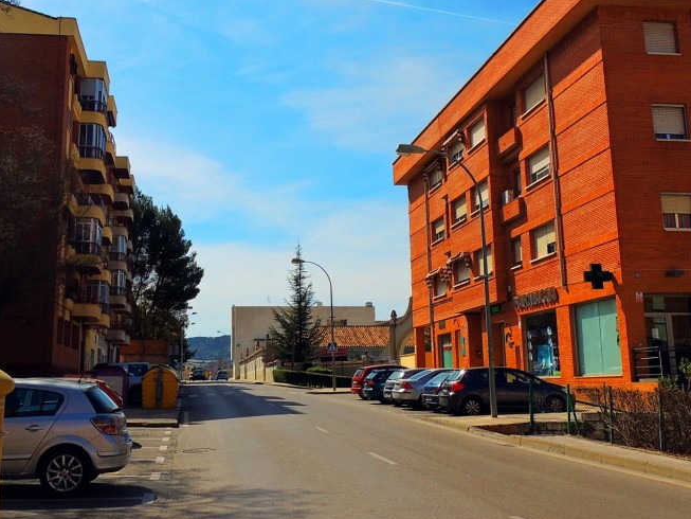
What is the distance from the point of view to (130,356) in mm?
77962

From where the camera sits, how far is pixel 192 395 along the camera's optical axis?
4407 centimetres

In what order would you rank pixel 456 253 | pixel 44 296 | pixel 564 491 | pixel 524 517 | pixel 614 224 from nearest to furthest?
1. pixel 524 517
2. pixel 564 491
3. pixel 614 224
4. pixel 44 296
5. pixel 456 253

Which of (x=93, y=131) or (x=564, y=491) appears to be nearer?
(x=564, y=491)

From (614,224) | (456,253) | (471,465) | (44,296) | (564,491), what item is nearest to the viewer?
(564,491)

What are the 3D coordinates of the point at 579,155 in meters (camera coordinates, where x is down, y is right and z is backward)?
(-3.75, 8.37, -31.40)

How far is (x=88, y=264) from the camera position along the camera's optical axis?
3737 centimetres

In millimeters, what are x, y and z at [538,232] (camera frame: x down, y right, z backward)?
(-1119, 7783, -35622)

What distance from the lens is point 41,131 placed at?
33377 millimetres

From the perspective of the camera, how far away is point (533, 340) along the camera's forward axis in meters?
36.3

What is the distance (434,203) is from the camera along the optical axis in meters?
49.6

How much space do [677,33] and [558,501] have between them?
953 inches

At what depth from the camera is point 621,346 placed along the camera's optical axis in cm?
2833

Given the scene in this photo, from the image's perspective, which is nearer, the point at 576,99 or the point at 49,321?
the point at 576,99

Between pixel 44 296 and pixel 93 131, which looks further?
pixel 93 131

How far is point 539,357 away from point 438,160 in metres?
16.1

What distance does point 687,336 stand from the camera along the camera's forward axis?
28.8 metres

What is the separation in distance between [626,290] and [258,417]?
40.5 ft

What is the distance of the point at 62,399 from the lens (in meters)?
11.5

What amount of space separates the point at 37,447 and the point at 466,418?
1608 centimetres

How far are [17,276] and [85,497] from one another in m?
21.3

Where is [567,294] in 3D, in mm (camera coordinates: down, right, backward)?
(1265, 8101, -32349)

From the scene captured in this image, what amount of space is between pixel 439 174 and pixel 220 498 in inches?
1528
